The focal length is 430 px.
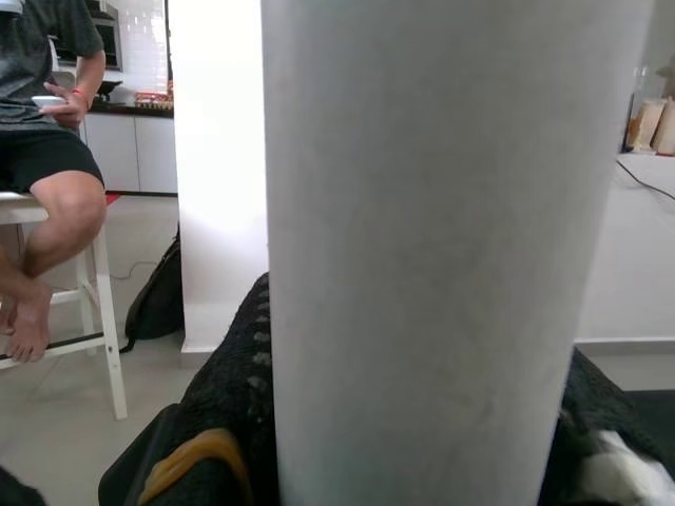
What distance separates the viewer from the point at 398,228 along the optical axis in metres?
0.05

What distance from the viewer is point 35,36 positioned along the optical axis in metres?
1.03

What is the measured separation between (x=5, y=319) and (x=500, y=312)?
1422mm

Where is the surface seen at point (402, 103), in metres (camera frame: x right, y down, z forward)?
(0.007, -0.016, 0.047)

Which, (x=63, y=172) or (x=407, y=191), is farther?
(x=63, y=172)

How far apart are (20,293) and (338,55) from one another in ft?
4.32

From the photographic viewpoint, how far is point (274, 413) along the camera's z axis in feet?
0.21

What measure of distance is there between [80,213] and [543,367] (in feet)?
3.69

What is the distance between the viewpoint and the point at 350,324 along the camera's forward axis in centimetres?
5.5

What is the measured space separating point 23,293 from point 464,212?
52.08 inches

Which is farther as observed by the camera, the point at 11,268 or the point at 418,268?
the point at 11,268

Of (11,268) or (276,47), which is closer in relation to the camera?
(276,47)

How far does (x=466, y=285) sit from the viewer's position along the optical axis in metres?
0.05

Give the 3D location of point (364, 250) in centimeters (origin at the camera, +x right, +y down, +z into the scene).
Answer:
(0.3, 0.0, 5.2)

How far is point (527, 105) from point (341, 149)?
0.83 inches

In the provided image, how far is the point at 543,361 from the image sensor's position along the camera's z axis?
2.28 inches

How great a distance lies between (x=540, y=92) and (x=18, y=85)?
52.47 inches

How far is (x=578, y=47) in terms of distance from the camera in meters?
0.04

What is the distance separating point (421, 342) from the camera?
55 millimetres

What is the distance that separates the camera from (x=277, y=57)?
0.05 meters

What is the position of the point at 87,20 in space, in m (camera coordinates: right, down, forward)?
(-0.676, -0.614, 1.126)
